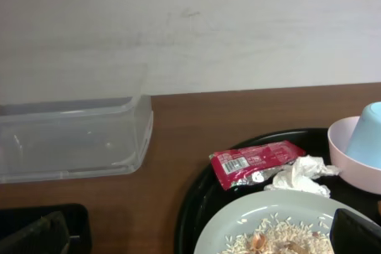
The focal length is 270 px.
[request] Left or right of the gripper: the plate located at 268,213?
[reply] Right!
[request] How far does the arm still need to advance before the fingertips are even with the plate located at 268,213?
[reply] Looks like 159 mm.
